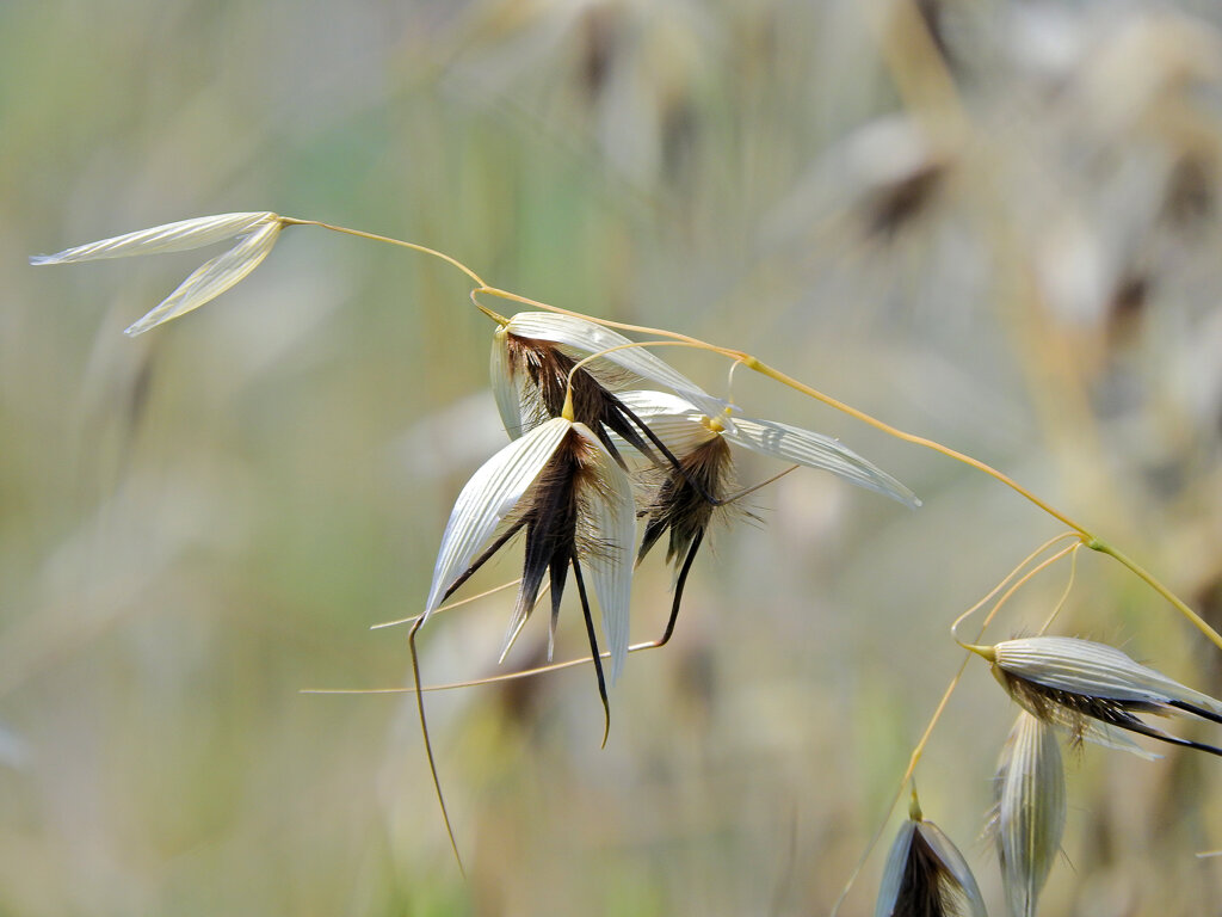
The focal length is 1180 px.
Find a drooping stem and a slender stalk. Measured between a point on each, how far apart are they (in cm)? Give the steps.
Drooping stem: pixel (808, 393), depth ~ 11.2 cm
Slender stalk: pixel (388, 241), depth ~ 11.1 cm
Gap in the image plane ~ 4.2 cm
Depth gap = 11.2 - 11.1 = 0.1 cm
Total distance = sqrt(gap in the image plane**2 + depth gap**2) = sqrt(4.2**2 + 0.1**2) = 4.2 cm
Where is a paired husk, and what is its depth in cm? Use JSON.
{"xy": [181, 241], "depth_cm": 11.5}
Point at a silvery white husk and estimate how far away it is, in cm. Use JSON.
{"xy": [760, 441], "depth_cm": 11.5}
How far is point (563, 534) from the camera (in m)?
0.113
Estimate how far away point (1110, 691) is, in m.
0.112
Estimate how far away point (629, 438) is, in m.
0.116
